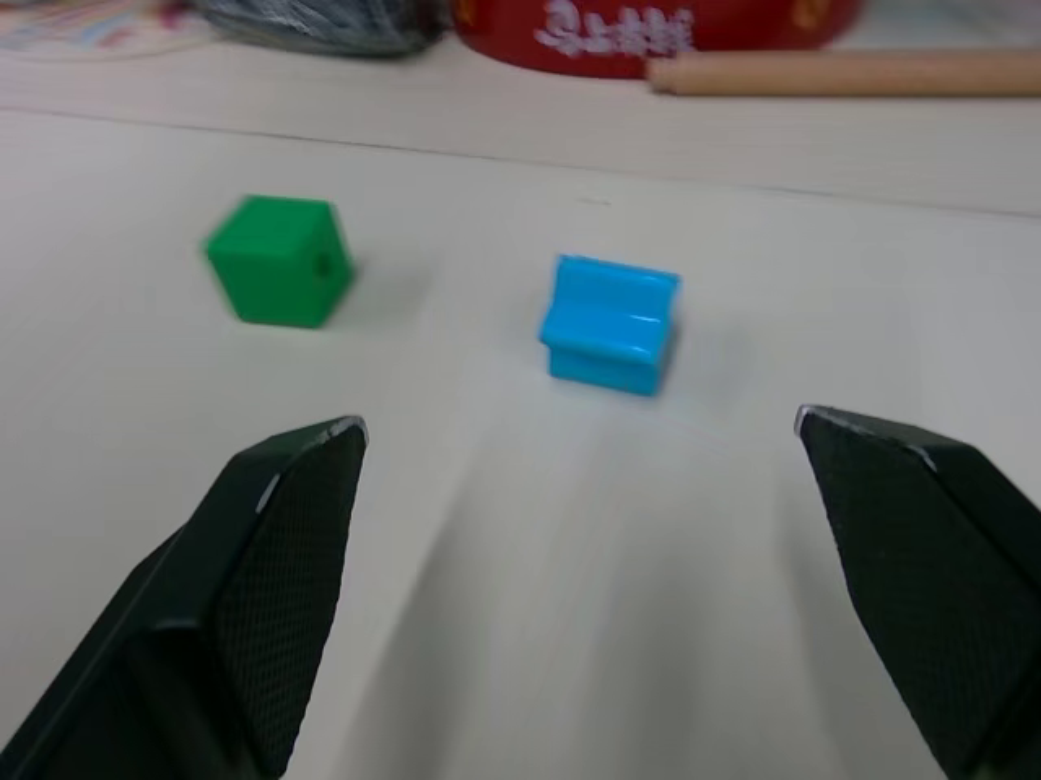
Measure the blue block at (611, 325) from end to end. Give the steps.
Physical size ≈ 3.2 cm
Edges: (547, 312), (670, 337)
Size in pixels = √((670 - 547)² + (337 - 312)²) = 126 px
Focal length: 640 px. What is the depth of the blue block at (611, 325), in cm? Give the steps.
Distance = focal length × physical size / size in pixels = 640 × 3.2 / 126 = 16.3 cm
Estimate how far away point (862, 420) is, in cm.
9.3
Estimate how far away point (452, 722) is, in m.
0.119
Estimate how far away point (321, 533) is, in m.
0.080
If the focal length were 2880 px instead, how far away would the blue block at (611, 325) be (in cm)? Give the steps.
Distance = focal length × physical size / size in pixels = 2880 × 3.2 / 126 = 73.1 cm
